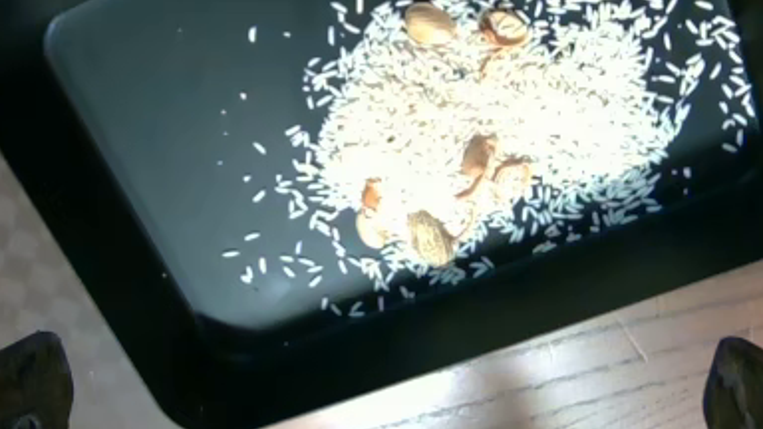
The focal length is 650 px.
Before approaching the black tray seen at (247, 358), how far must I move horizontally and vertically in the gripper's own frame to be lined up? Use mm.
Shift 60 mm to the left and 133 mm down.
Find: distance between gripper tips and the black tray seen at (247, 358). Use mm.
Distance is 213 mm.
